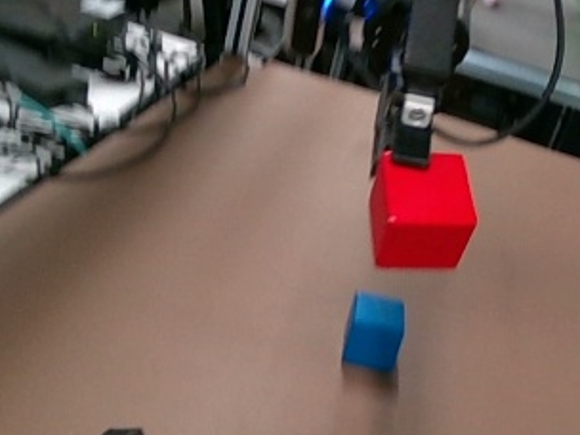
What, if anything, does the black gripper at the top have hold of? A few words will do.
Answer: A red cube
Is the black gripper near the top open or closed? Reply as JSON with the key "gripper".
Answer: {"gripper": "closed"}
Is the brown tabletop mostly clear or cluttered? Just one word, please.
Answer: Clear
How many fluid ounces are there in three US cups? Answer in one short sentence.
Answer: Three US cups hold 24 US fluid ounces.
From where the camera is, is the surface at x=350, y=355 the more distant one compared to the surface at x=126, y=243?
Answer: No
